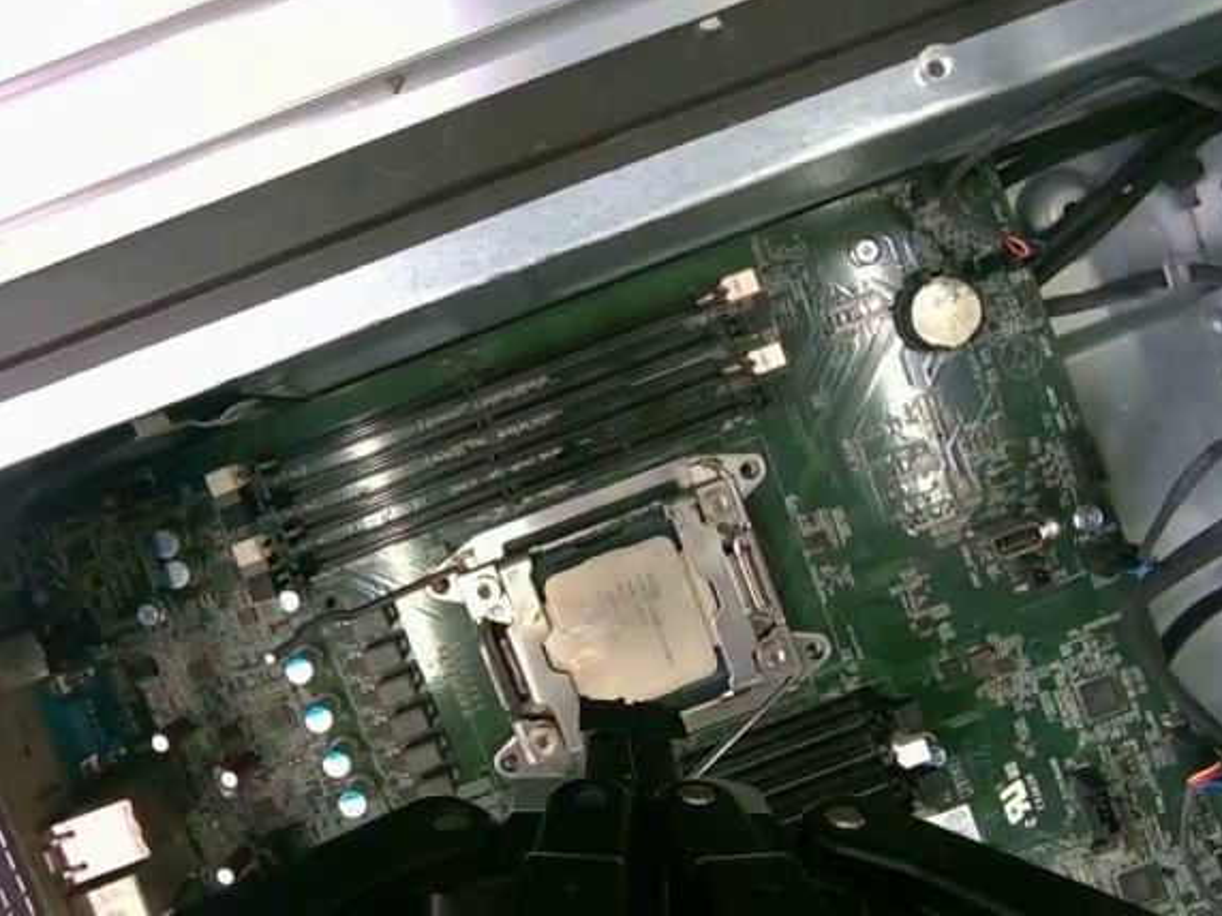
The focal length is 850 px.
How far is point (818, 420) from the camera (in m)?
0.25
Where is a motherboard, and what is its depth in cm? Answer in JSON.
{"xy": [777, 482], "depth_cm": 24.7}
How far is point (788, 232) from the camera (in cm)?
24.4
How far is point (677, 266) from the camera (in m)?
0.24
